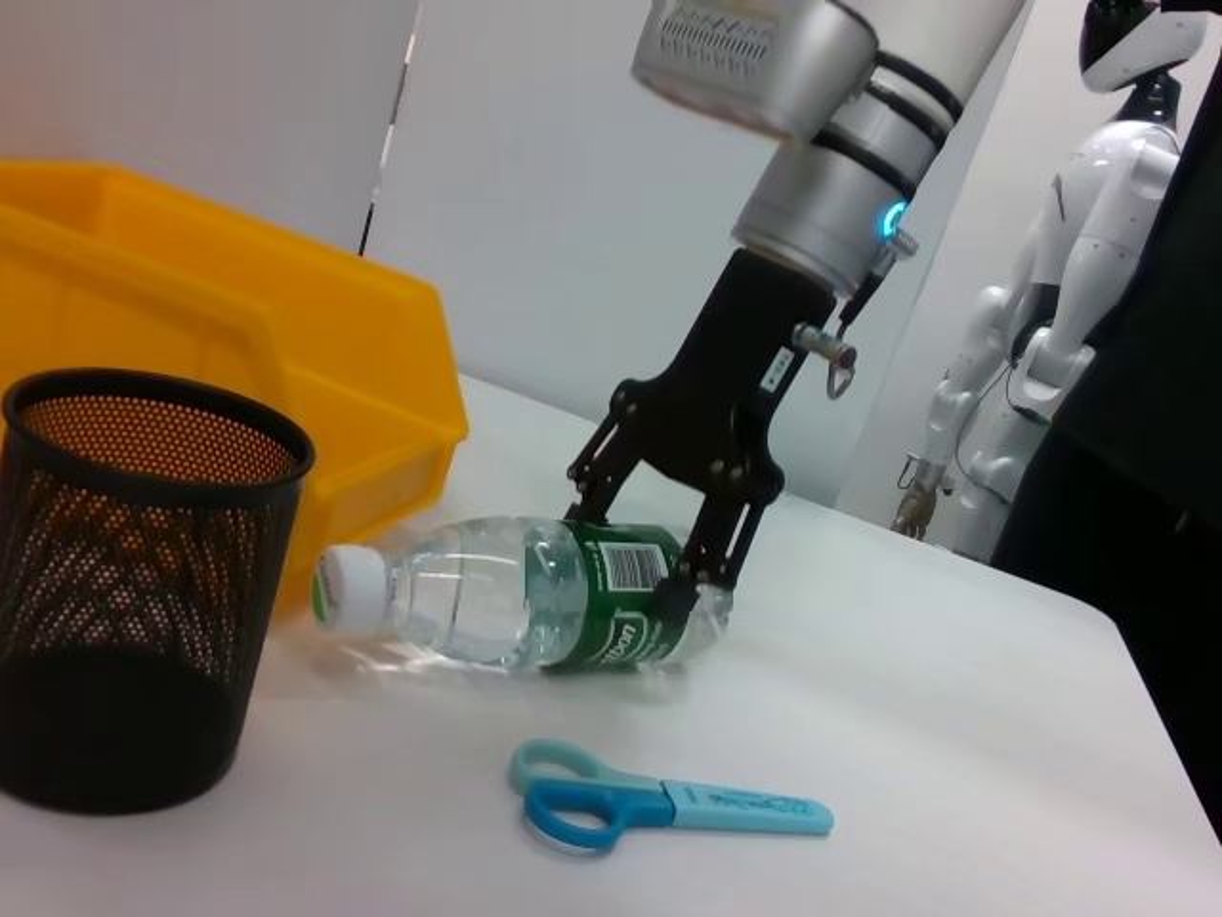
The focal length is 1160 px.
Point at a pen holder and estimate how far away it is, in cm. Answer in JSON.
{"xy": [134, 575], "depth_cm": 30.6}
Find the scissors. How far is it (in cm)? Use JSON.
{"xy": [659, 805], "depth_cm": 39.9}
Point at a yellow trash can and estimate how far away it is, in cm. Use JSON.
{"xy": [231, 308], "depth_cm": 41.3}
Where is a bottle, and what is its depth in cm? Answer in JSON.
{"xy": [480, 595], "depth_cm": 43.5}
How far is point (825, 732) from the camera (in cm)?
50.7
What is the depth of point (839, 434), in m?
0.858
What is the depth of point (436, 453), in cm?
52.8
